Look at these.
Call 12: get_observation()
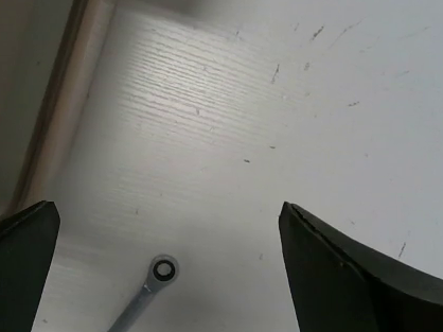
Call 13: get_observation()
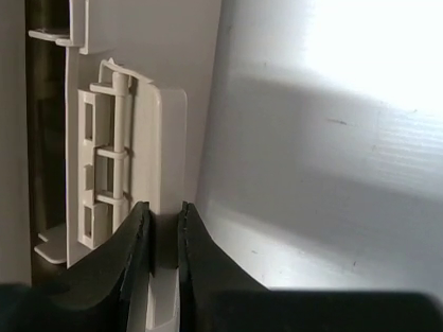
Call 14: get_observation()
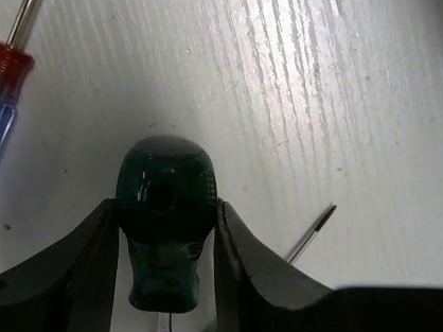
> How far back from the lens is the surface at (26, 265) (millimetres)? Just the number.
85
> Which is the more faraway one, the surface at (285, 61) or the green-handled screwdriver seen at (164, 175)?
surface at (285, 61)
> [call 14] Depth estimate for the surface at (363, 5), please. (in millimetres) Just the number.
148
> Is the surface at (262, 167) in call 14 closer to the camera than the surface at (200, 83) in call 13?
yes
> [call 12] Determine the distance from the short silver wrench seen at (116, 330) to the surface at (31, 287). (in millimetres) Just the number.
206
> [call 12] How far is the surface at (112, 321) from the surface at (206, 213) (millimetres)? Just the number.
109
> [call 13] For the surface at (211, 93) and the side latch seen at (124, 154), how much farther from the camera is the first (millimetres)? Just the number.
99
